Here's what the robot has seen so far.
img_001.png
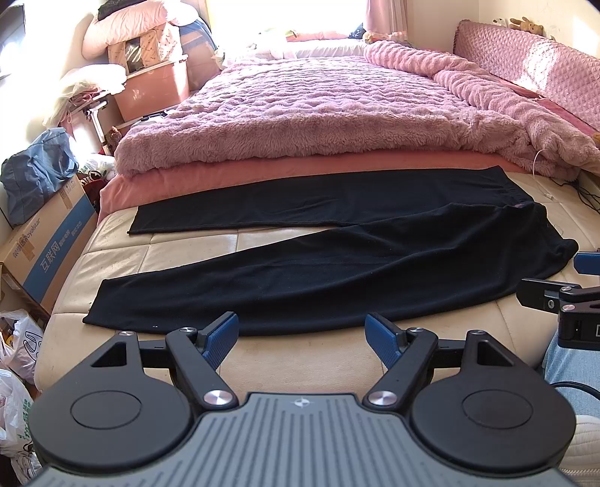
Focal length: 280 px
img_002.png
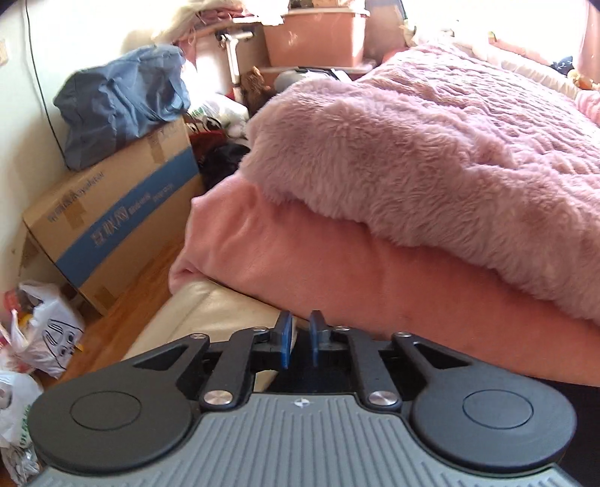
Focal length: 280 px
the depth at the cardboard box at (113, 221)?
70.1 centimetres.
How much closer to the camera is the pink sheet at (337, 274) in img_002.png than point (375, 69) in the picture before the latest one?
120.4 centimetres.
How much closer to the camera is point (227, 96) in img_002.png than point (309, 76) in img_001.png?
19.3 centimetres.
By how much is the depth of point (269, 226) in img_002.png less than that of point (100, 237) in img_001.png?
25.4 centimetres.
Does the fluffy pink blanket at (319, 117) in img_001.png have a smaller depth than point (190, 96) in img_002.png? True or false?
True.
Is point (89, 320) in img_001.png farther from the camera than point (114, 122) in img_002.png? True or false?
False.
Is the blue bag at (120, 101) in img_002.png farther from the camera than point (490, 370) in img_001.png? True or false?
True.
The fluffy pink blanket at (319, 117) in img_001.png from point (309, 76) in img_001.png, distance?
86.4 centimetres.
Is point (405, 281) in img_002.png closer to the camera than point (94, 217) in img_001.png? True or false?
True.
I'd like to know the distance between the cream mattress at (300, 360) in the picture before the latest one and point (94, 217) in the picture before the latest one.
137.4 centimetres.
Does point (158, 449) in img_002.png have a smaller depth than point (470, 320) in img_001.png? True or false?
True.
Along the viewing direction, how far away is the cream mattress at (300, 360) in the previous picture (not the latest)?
32.2 centimetres.
